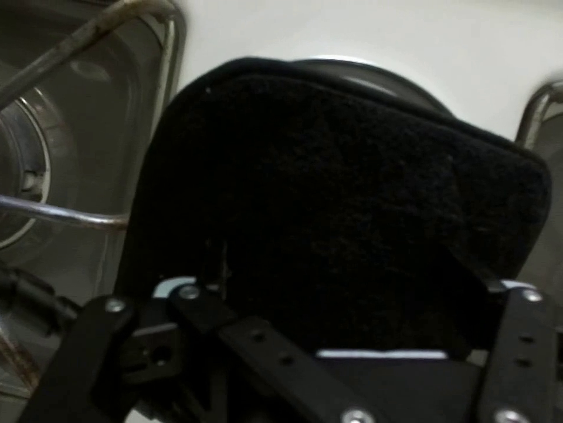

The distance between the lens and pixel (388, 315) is 16.7 cm.
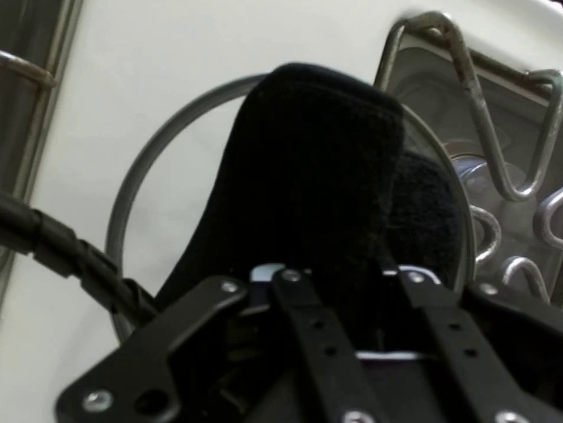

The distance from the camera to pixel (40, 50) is 20.6 cm.
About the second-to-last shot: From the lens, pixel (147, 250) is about 15.5 cm away.
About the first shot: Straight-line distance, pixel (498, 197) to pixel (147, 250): 12.5 cm.
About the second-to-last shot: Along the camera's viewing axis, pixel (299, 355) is 8.8 cm out.
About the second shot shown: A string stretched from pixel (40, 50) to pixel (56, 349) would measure 15.2 cm.
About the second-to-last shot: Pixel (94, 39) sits 17.5 cm from the camera.
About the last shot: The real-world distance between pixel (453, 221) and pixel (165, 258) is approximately 14.5 cm.
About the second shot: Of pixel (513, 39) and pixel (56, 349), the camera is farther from pixel (513, 39).
